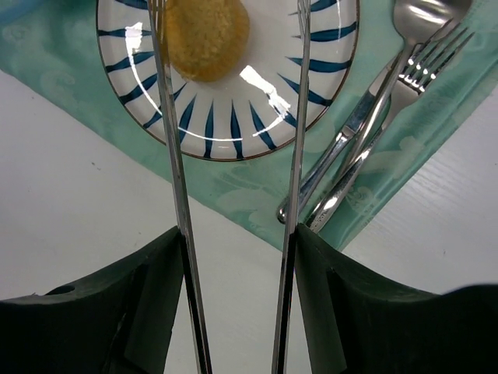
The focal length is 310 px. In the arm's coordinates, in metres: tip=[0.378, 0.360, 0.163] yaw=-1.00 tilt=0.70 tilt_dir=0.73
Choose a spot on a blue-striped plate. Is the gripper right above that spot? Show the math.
Blue-striped plate: pixel (234, 125)
Going straight down, the gripper lands at: (265, 185)
Error right in the picture ≈ -0.024 m
Error up in the picture ≈ 0.053 m
Picture right, in the arm's axes = (cos(yaw), sin(yaw)) = (cos(-1.00), sin(-1.00)) = (0.540, -0.841)
Picture up, in the arm's axes = (-sin(yaw), cos(yaw)) = (0.841, 0.540)
Move = error right × picture right + error up × picture up = -0.024 × (0.540, -0.841) + 0.053 × (0.841, 0.540) = (0.032, 0.049) m
Target = tip + move = (0.378, 0.360) + (0.032, 0.049) = (0.410, 0.409) m
Length of the move = √(0.032² + 0.049²) = 0.059 m
Lined up (within 0.02 m)? 0.059 ≥ 0.02, so no
